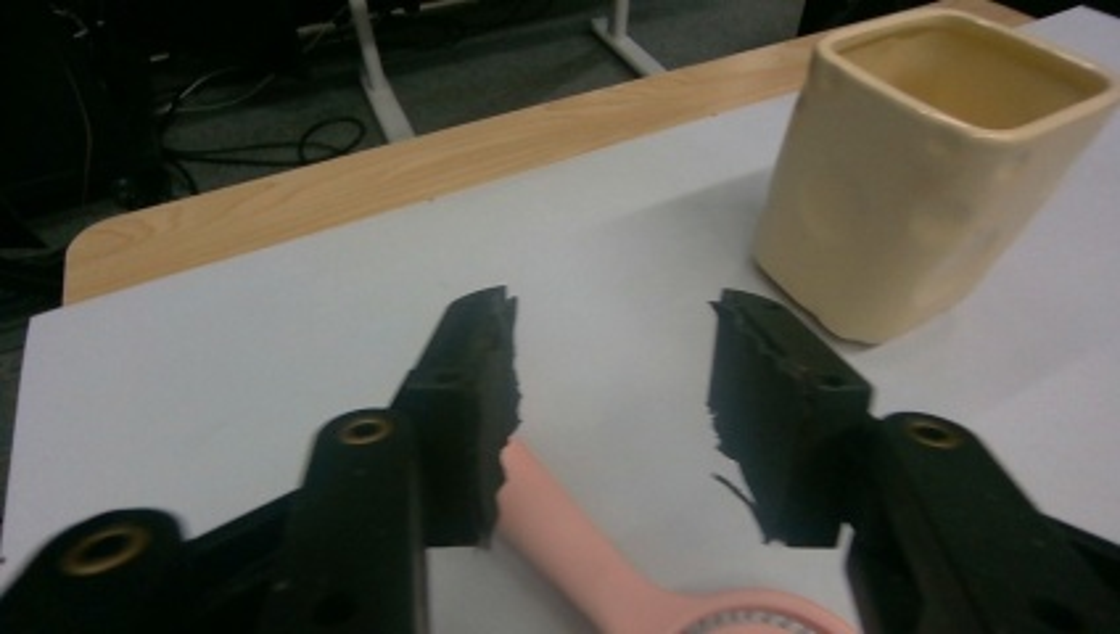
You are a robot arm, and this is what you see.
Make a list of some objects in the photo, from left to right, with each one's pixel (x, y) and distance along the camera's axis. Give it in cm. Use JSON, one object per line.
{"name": "pink handheld tool", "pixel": [537, 516], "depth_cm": 17.8}
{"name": "beige ceramic cup", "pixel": [917, 149], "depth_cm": 18.8}

